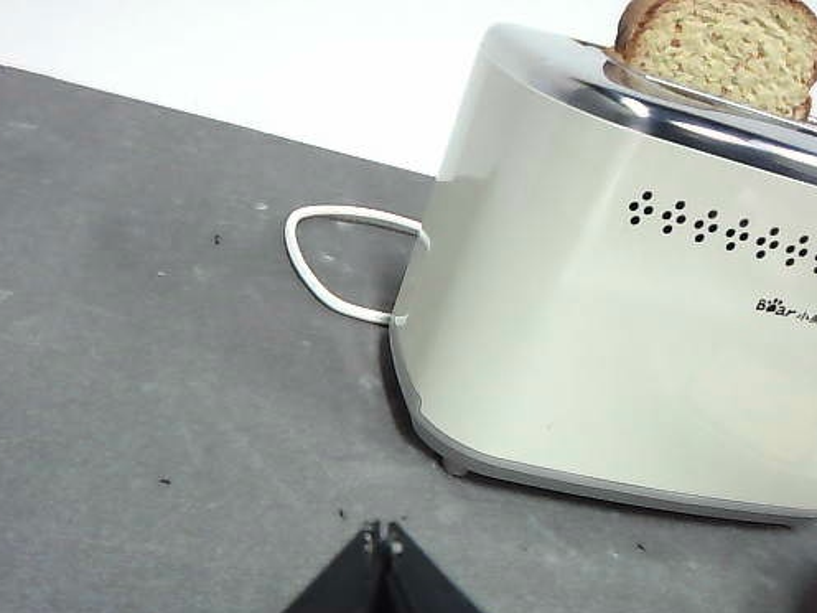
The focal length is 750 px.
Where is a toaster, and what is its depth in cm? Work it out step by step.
Position in the image: (633, 297)
Edge pixels: (560, 491), (640, 74)
Size in the image = √((640 - 560)² + (491 - 74)²) = 425 px
Real size ≈ 18.2 cm
Distance from the camera = focal length × real size / size in the image = 750 × 18.2 / 425 = 32.1 cm
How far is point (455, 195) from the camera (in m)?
0.344
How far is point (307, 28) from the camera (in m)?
0.695
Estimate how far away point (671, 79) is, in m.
0.347
